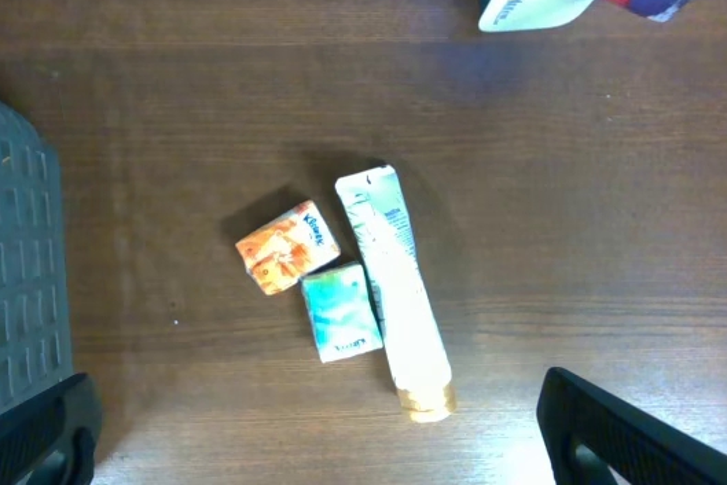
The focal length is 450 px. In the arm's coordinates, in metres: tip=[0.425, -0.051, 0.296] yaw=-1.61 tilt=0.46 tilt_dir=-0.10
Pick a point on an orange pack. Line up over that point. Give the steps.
Orange pack: pixel (289, 246)
Spot straight below the gripper: (310, 279)
Error right in the picture ≈ -0.018 m
Error up in the picture ≈ 0.027 m
Picture right, in the arm's axes = (cos(yaw), sin(yaw)) = (cos(-1.61), sin(-1.61)) = (-0.039, -0.999)
Picture up, in the arm's axes = (-sin(yaw), cos(yaw)) = (0.999, -0.039)
Move = error right * picture right + error up * picture up = -0.018 * (-0.039, -0.999) + 0.027 * (0.999, -0.039) = (0.028, 0.017) m
Goal = tip + move = (0.425, -0.051) + (0.028, 0.017) = (0.453, -0.034) m
Distance to move = sqrt(0.028^2 + 0.017^2) = 0.033 m
Lined up before the move (within 0.02 m)? 0.033 >= 0.02, so no
